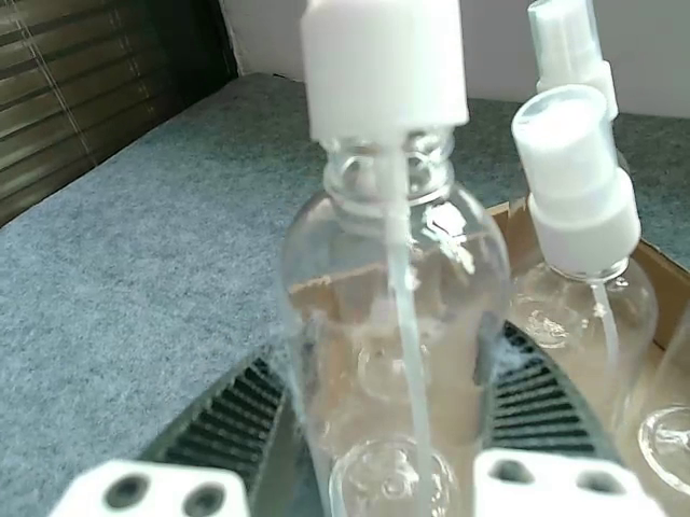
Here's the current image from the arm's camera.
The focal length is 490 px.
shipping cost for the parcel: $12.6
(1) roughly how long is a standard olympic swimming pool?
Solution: an olympic swimming pool is 50 metres long.
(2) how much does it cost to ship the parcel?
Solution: shipping the parcel costs $12.6.
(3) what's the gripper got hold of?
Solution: a clear bottle with a white cap
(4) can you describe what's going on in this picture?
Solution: a gripper with dark ribbed fingers has a clear bottle with a white cap between them. more clear bottles with white spray tops are on the right, by a cardboard box. it's all on a grey-blue fabric-like surface, with a pale wall behind and dark slats at the top left.
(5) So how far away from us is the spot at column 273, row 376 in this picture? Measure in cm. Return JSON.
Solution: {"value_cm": 11.1}
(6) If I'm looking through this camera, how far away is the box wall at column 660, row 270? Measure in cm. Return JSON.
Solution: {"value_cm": 21.0}
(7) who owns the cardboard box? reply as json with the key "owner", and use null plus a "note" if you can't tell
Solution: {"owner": null, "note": "can't tell who owns the box from the photo"}
